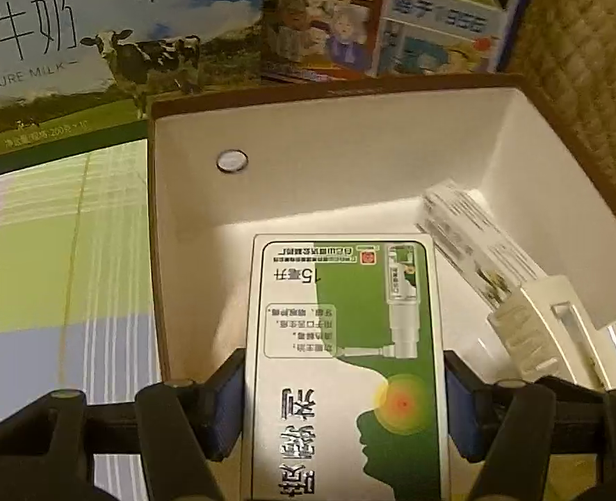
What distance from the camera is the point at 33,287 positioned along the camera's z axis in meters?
0.33

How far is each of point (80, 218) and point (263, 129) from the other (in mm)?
167

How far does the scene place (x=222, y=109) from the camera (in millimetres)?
288

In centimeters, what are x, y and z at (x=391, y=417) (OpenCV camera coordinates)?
(2.1, 4.3, 12.9)

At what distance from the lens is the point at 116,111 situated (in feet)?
1.28

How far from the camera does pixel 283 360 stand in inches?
5.42

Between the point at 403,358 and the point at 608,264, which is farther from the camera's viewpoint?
the point at 608,264

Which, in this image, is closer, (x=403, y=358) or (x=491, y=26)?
(x=403, y=358)

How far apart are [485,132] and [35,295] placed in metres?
0.34

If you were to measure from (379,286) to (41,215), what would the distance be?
32.3 cm

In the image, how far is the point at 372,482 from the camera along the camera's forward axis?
0.12m

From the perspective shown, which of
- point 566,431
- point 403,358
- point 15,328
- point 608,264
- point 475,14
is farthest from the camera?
point 475,14

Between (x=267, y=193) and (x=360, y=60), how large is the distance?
0.17 m

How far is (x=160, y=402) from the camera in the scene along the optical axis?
0.317ft

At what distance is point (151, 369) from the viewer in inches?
12.03

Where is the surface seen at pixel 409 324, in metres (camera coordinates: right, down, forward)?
(0.028, 0.020, 0.140)

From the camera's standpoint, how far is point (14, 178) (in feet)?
1.28

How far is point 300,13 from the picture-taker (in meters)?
0.41

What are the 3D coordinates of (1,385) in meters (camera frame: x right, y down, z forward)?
(-0.200, 0.088, 0.287)

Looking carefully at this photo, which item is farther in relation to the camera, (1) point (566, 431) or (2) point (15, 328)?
(2) point (15, 328)

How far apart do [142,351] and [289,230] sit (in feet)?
0.44

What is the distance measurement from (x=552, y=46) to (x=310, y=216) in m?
0.36

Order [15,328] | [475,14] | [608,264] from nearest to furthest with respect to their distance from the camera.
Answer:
[608,264] < [15,328] < [475,14]
